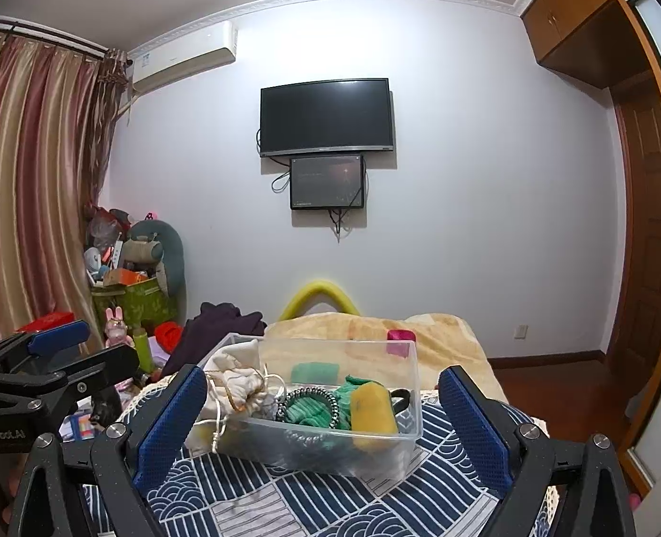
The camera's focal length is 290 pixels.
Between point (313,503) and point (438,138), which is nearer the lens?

Point (313,503) sits closer.

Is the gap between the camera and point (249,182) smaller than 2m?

yes

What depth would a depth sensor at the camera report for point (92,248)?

The camera is 1.49m from point (92,248).

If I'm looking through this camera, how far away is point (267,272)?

Its depth is about 1.69m.

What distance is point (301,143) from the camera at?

Around 1.47m.

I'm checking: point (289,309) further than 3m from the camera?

no

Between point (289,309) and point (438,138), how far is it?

1.28m or so.

